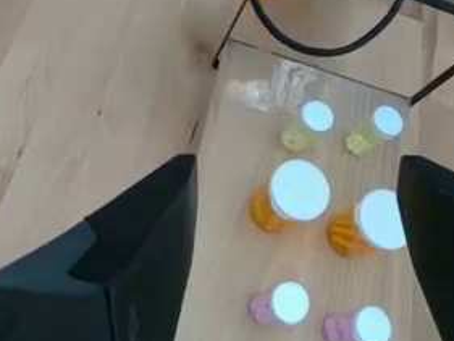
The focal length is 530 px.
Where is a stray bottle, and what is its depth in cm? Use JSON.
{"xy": [290, 197], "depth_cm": 37.5}
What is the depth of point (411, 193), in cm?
9.7
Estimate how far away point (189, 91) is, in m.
0.514
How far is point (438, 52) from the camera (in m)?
0.634
